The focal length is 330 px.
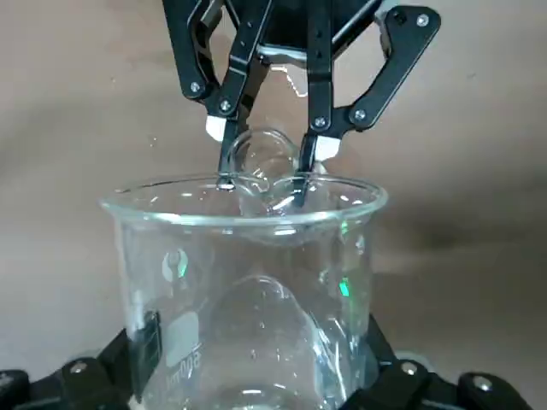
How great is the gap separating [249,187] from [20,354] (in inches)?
12.60

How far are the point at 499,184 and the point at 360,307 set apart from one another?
0.636 feet

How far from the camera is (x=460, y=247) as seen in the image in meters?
0.328

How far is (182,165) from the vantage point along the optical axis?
13.94 inches

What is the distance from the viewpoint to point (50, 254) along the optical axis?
0.346m

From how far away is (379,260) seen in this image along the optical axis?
32.9cm

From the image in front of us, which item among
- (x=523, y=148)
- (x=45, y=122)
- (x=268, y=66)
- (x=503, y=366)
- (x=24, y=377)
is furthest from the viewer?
(x=45, y=122)

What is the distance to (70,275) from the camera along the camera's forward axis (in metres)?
0.342

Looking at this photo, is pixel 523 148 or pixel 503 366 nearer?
pixel 503 366

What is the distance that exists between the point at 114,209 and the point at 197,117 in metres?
0.159

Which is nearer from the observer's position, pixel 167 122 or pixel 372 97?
pixel 372 97

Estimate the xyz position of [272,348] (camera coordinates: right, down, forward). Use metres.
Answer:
(-0.002, 0.081, 0.192)

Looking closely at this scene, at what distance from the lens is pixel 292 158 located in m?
0.190

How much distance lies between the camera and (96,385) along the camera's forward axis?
0.284ft

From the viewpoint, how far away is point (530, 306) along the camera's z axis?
1.037 feet

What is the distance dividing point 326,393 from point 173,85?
33.5 cm

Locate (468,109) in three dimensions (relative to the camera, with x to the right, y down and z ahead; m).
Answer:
(0.205, -0.106, 0.348)
